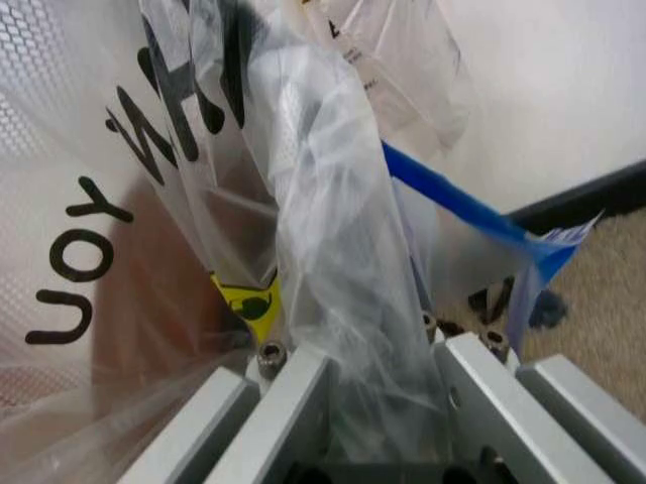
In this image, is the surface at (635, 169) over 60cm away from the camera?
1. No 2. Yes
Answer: 1
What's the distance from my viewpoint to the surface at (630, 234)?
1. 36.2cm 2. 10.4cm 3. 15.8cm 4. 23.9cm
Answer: 1
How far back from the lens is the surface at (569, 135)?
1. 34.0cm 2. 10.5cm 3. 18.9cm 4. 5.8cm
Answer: 1
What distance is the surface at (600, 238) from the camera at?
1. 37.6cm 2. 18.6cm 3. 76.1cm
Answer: 1
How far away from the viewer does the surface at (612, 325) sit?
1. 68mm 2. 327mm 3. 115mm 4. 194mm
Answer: 2
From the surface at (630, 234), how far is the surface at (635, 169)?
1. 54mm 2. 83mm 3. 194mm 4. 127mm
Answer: 1
